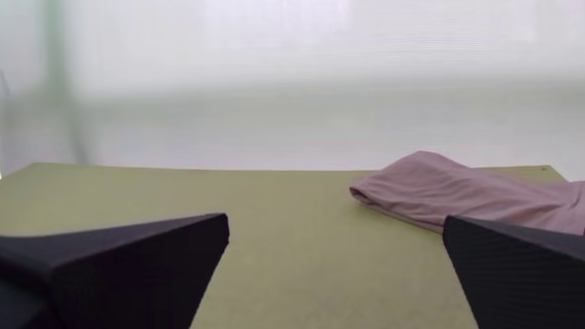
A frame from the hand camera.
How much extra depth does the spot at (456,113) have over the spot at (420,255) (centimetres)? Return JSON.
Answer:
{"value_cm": 23.2}
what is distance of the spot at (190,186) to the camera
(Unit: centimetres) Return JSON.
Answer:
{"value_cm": 57.3}
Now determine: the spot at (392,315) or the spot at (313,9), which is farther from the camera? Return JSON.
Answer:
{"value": "spot at (313,9)"}
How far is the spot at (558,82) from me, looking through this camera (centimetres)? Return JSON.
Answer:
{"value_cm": 48.7}
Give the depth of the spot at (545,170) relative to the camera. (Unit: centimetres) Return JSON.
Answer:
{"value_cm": 45.7}
